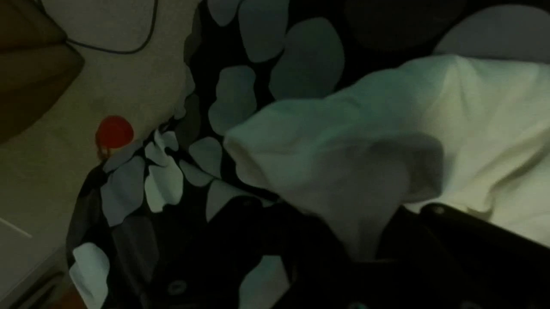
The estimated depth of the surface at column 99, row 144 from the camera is 117 centimetres.
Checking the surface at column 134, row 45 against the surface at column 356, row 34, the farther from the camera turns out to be the surface at column 134, row 45.
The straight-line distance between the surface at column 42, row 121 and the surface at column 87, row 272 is 98 centimetres.
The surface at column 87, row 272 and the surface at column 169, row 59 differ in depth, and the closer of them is the surface at column 87, row 272.
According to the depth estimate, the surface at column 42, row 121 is 118 centimetres from the camera.
